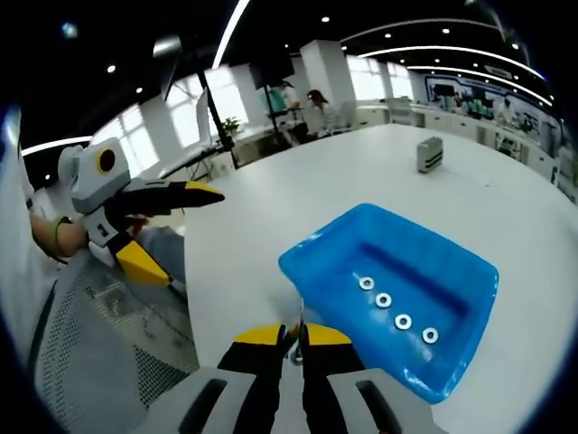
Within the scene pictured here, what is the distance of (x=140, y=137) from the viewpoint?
2649mm

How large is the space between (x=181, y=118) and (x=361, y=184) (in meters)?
4.115

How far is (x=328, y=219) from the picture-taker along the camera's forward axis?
283 mm

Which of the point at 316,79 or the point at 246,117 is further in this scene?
the point at 246,117

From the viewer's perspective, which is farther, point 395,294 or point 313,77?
point 313,77

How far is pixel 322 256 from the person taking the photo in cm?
18.9

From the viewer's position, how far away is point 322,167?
46.5cm

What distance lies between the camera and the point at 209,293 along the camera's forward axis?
218 millimetres

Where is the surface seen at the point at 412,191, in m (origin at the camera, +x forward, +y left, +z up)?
(0.290, -0.218, 0.072)

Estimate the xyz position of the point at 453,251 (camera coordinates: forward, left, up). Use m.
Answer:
(0.119, -0.140, -0.017)

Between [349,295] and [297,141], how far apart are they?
2.419m

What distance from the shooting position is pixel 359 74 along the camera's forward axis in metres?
3.423

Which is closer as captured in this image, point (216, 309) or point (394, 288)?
point (394, 288)

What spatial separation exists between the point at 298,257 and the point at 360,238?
85 mm

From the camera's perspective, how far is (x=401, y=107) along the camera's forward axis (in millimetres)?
1917

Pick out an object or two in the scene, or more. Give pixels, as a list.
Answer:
- tweezers [300, 313]

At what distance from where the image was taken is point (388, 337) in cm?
12.6

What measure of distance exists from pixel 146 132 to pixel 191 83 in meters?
1.347
